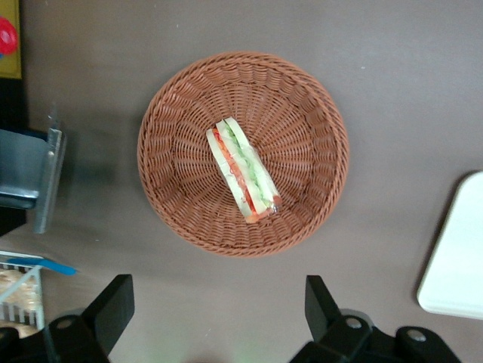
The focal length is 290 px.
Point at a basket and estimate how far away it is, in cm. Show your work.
Location: (162, 114)
Edge pixels: (137, 154), (349, 154)
Size in pixels = 349 - 137 = 212 px
Physical size ≈ 29.3 cm
Distance = focal length * physical size / size in pixels = 290 * 29.3 / 212 = 40.1 cm
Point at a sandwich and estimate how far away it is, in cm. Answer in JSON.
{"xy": [243, 169], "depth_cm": 37.9}
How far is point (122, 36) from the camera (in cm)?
41.4
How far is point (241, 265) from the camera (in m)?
0.528
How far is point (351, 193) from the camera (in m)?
0.475
